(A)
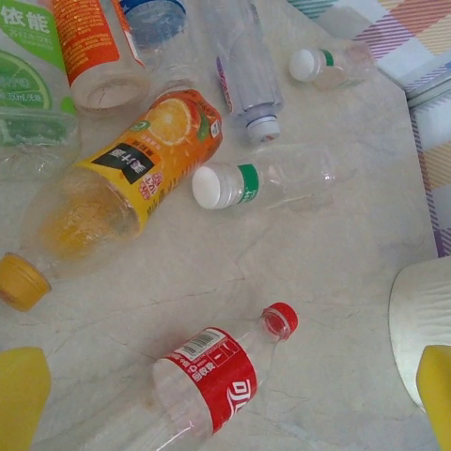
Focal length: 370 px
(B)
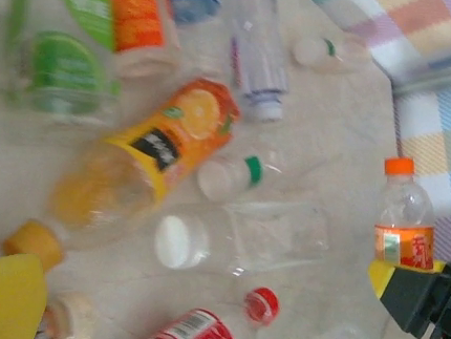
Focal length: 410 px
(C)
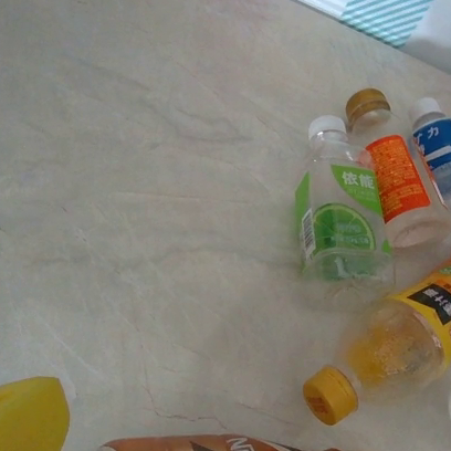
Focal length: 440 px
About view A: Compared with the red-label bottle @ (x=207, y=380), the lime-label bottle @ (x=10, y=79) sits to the left in the photo.
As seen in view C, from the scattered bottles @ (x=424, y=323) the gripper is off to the left.
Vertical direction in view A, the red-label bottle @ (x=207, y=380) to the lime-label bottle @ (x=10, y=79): up.
